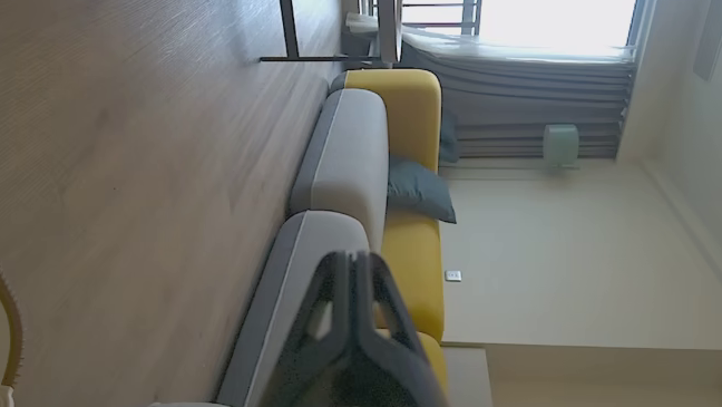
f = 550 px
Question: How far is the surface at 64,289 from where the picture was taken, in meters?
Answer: 0.798 m.

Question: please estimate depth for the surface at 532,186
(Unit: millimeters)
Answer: 3890 mm.

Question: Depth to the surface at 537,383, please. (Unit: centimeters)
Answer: Maybe 290.5 cm.

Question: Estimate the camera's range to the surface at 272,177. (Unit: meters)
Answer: The surface at 272,177 sits about 1.894 m away.

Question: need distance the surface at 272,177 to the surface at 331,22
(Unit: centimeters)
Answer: Straight line: 137.6 cm.

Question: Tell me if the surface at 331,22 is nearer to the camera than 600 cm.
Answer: yes

